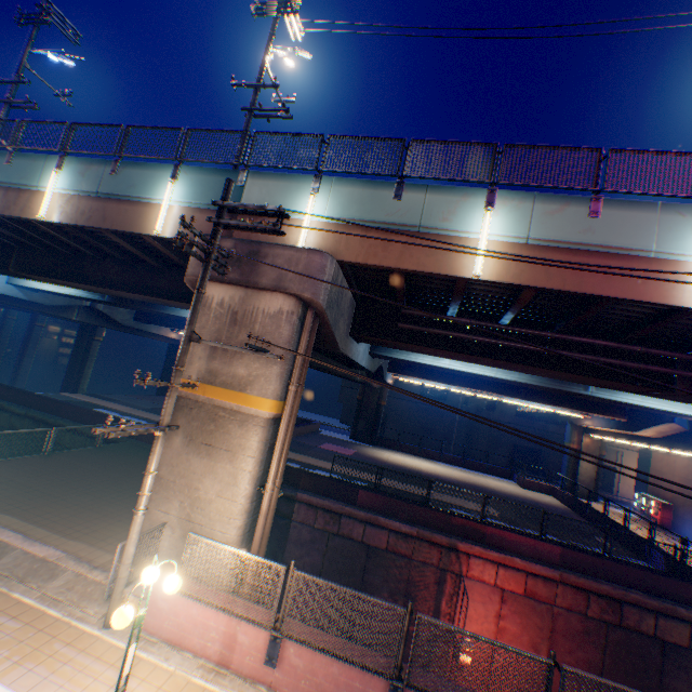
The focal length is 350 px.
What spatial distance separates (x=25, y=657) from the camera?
609cm

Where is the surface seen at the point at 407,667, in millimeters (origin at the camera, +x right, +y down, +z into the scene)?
(1136, 5981, 6434)

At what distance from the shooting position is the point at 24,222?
14.3 metres

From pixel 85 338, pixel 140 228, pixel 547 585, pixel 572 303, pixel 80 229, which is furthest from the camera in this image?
pixel 85 338

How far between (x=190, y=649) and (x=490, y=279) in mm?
10620

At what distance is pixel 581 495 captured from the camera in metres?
33.4

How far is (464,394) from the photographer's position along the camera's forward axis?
48.2 metres

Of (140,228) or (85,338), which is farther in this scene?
(85,338)

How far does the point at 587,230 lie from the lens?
871 centimetres

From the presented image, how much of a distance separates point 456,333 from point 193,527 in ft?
32.1

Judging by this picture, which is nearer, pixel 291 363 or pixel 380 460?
pixel 291 363

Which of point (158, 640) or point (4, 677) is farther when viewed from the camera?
point (158, 640)

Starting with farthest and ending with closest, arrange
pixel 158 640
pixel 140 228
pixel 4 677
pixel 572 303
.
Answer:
pixel 140 228 → pixel 572 303 → pixel 158 640 → pixel 4 677

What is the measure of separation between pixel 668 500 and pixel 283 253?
3730cm

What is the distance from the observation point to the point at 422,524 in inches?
641

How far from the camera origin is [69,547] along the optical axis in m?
9.09

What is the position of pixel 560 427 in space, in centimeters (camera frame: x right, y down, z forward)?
(2770, 1054, 4466)

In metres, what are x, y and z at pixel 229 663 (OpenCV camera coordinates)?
(-2.26, 6.18, 6.74)

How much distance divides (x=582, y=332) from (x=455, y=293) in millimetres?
4864

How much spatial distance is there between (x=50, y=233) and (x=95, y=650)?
47.4 ft

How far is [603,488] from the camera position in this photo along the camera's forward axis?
146 ft

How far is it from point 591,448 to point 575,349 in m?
29.4

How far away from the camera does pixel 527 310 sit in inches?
444
